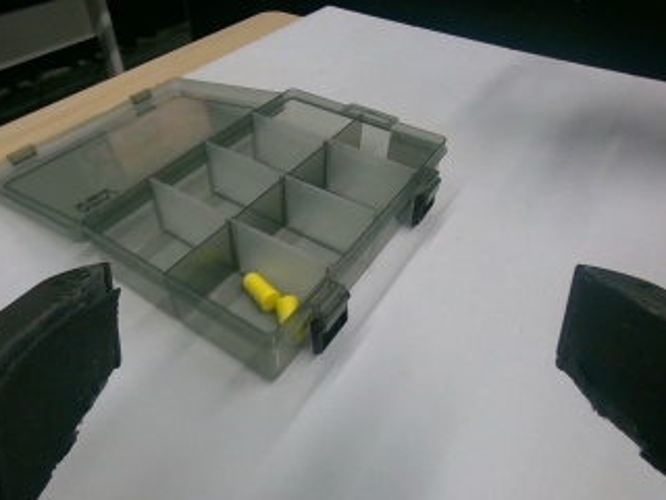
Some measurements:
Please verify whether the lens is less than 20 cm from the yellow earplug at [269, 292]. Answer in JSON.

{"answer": false}

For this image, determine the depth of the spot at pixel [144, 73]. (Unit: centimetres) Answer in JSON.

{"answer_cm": 49.6}

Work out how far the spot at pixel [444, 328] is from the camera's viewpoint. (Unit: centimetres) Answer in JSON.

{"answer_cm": 25.3}

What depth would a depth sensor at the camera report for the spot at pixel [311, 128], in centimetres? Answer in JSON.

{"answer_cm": 35.6}

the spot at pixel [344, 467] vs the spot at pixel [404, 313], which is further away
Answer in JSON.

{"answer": "spot at pixel [404, 313]"}

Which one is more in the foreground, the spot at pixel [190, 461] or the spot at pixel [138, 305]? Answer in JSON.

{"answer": "spot at pixel [190, 461]"}

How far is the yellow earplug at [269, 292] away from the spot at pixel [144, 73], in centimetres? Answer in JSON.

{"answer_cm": 38.3}

